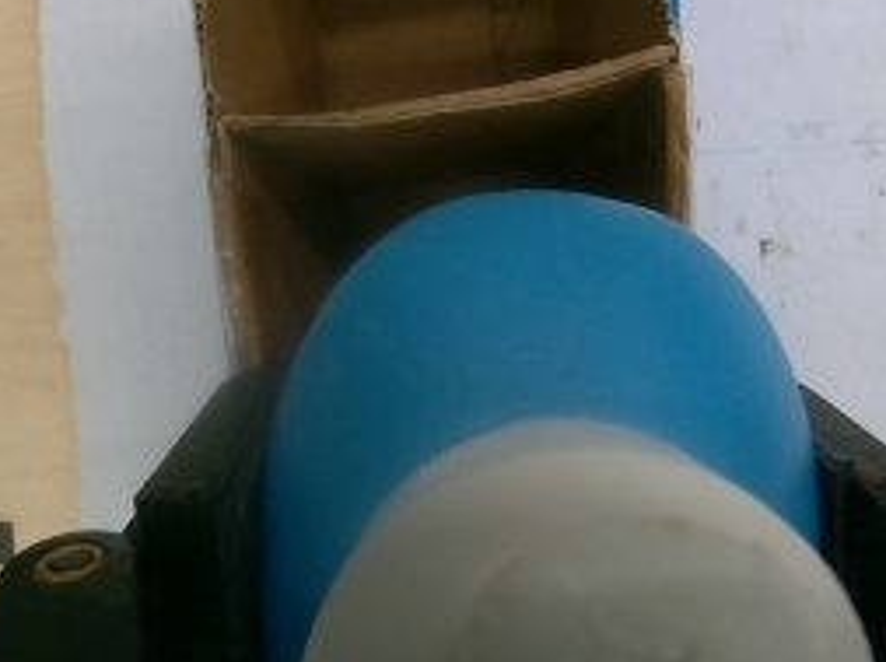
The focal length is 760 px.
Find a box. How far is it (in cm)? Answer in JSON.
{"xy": [432, 75], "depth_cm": 31.2}
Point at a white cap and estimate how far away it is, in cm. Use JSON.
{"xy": [586, 628], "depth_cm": 5.2}
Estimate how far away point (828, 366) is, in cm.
32.1
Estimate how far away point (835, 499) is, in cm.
7.9
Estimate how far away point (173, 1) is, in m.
0.324
